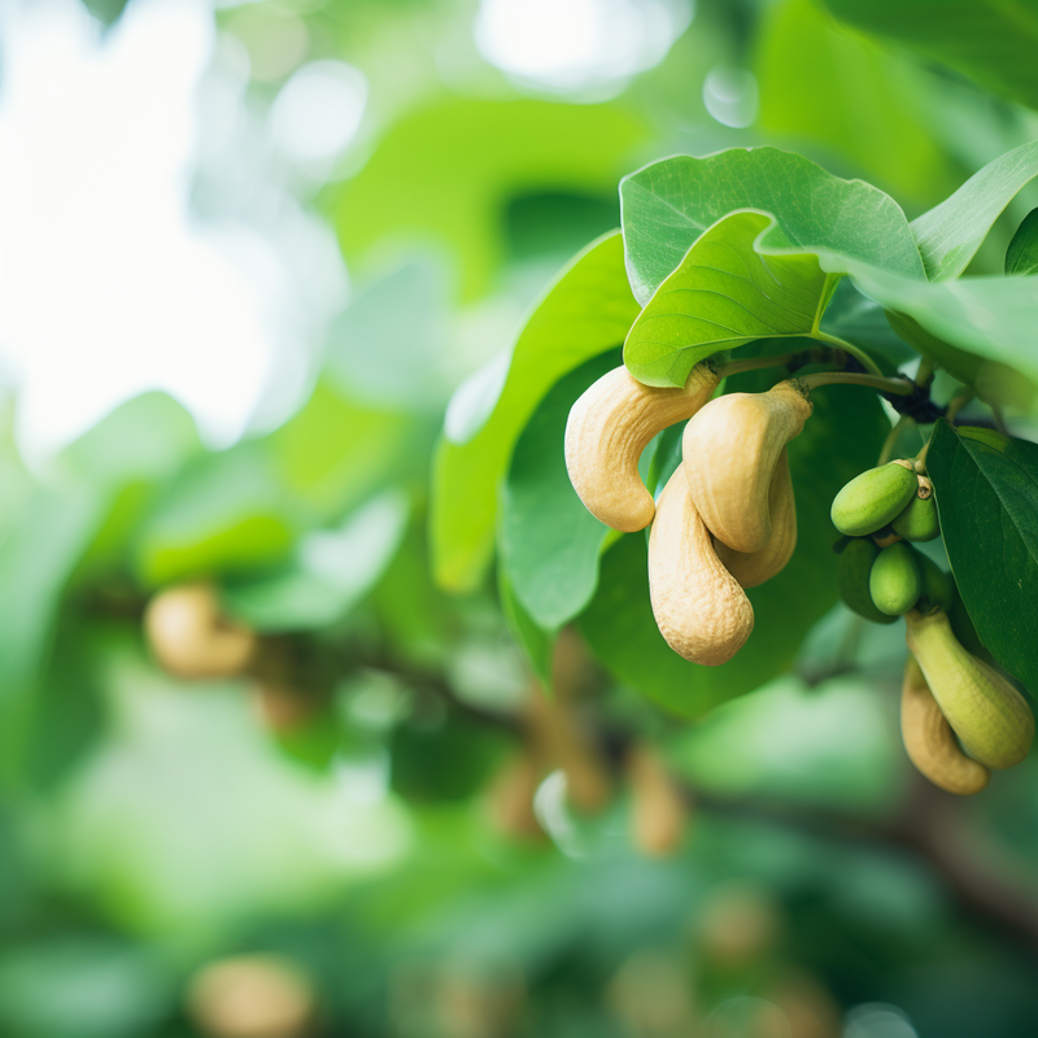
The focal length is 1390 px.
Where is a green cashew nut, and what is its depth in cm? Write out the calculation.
Position in the image: (873, 498)
Opposite edges: (834, 526), (914, 470)
Span in pixels = √((914 − 834)² + (526 − 470)²) = 98 px
Actual span ≈ 2.4 cm
Distance from the camera = focal length × actual span ÷ span in pixels = 1390 × 2.4 ÷ 98 = 34.0 cm
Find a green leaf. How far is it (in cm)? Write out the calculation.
Position in the image: (514, 400)
Opposite edges: (436, 579), (618, 234)
Span in pixels = √((618 − 436)² + (579 − 234)²) = 390 px
Actual span ≈ 12.0 cm
Distance from the camera = focal length × actual span ÷ span in pixels = 1390 × 12.0 ÷ 390 = 42.8 cm
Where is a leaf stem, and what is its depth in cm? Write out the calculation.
Position in the image: (859, 380)
Opposite edges: (802, 378), (915, 387)
Span in pixels = √((915 − 802)² + (387 − 378)²) = 113 px
Actual span ≈ 3.0 cm
Distance from the camera = focal length × actual span ÷ span in pixels = 1390 × 3.0 ÷ 113 = 36.9 cm
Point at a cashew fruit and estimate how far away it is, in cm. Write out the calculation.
Position in the image: (693, 583)
Opposite edges: (667, 482), (716, 663)
Span in pixels = √((716 − 667)² + (663 − 482)²) = 188 px
Actual span ≈ 4.5 cm
Distance from the camera = focal length × actual span ÷ span in pixels = 1390 × 4.5 ÷ 188 = 33.3 cm
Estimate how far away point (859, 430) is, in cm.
43.0
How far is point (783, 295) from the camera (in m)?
0.34
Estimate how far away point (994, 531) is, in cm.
36.6
